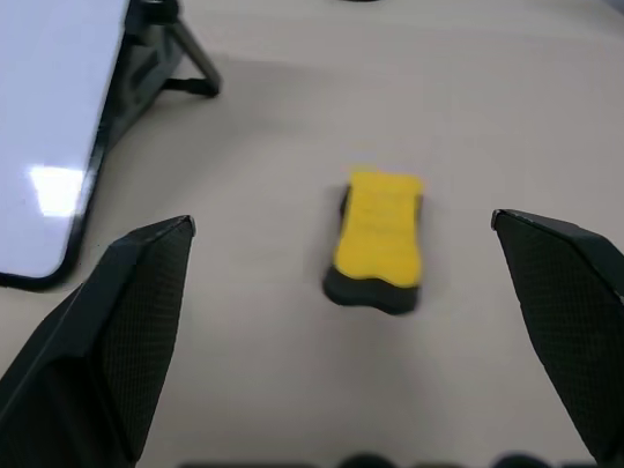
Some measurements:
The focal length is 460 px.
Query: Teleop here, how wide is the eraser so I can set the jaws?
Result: approx. 0.034 m
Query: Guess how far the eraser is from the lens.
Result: approx. 0.194 m
